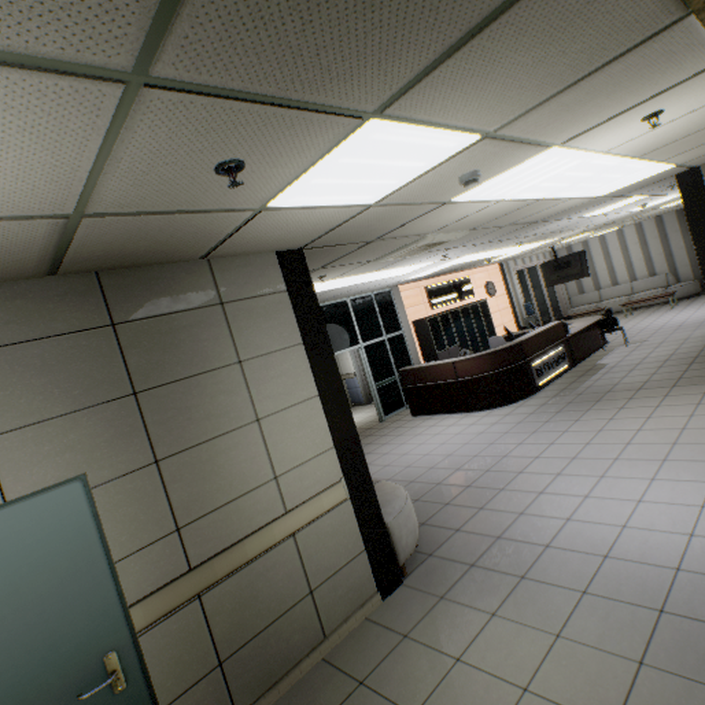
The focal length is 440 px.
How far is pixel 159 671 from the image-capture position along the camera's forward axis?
2.80 m

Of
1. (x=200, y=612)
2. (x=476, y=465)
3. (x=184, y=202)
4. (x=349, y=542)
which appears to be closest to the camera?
(x=184, y=202)

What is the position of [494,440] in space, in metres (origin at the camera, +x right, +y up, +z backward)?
(2.35, -1.46, -7.38)

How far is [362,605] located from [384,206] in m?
3.40

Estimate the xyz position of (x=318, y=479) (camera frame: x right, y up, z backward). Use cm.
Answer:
(-29, -109, -381)

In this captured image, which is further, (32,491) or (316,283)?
(316,283)

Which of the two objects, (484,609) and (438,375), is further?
(438,375)

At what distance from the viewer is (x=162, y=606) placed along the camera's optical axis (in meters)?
2.83

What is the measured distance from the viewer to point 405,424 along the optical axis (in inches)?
404

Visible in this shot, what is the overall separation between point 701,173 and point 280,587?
7.85 m

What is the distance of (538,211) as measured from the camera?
20.6 feet

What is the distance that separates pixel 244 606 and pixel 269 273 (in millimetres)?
2610

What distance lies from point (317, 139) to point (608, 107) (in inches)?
78.4

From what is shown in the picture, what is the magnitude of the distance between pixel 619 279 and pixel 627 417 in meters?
14.0

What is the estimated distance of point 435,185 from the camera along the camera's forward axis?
3.31 meters

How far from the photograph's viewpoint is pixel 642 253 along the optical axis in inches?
687

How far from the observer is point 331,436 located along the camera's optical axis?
3.96 metres

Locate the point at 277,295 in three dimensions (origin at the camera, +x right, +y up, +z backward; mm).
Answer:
(-660, 502, -3828)

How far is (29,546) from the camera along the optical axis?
2323mm

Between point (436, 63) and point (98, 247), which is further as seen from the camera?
point (98, 247)

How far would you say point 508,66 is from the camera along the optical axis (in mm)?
1830

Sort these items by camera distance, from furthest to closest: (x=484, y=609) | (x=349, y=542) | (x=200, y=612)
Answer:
1. (x=349, y=542)
2. (x=484, y=609)
3. (x=200, y=612)

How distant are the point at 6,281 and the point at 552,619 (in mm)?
4280
